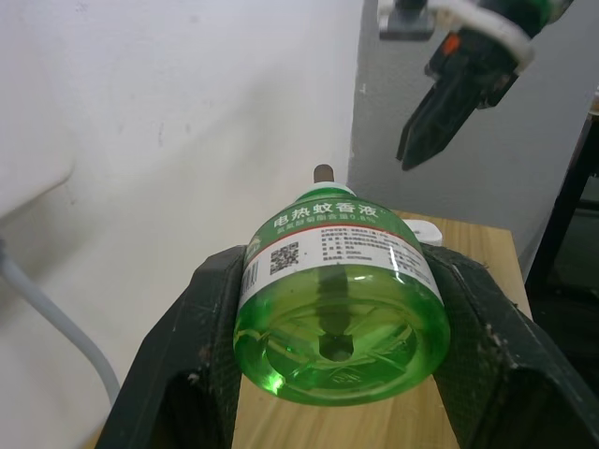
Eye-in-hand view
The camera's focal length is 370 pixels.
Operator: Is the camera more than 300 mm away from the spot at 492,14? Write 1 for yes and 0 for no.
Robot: 0
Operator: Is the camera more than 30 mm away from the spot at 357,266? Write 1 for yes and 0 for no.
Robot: 1
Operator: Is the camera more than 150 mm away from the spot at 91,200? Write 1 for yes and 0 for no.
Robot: 1
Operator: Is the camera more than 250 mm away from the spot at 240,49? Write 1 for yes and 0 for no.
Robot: 1
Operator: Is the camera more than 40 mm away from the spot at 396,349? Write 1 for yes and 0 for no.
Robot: 1
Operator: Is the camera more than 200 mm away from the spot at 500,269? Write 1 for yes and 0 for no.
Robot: 1
